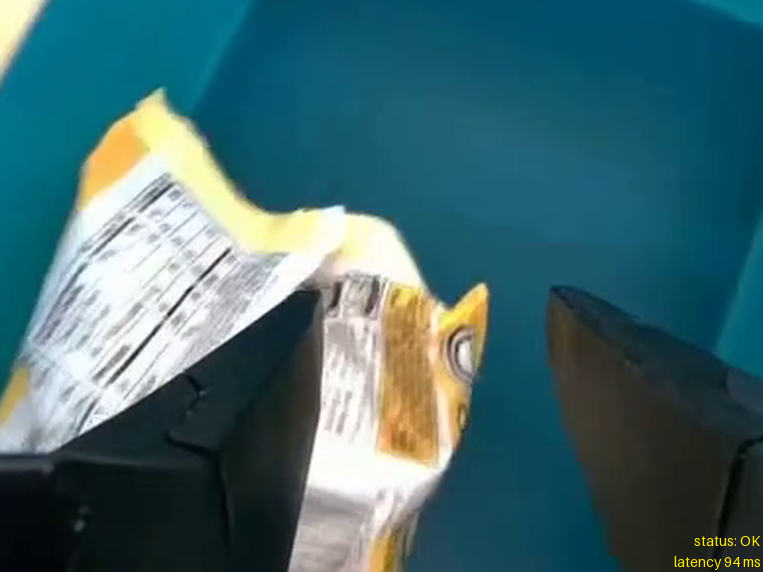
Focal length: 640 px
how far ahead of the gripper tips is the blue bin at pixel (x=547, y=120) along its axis approximately 93 mm
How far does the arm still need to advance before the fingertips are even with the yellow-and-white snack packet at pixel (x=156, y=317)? approximately 24 mm
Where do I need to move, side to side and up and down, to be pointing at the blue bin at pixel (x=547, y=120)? right 37 mm, up 15 mm
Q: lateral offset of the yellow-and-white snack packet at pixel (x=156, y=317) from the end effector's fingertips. left 60 mm
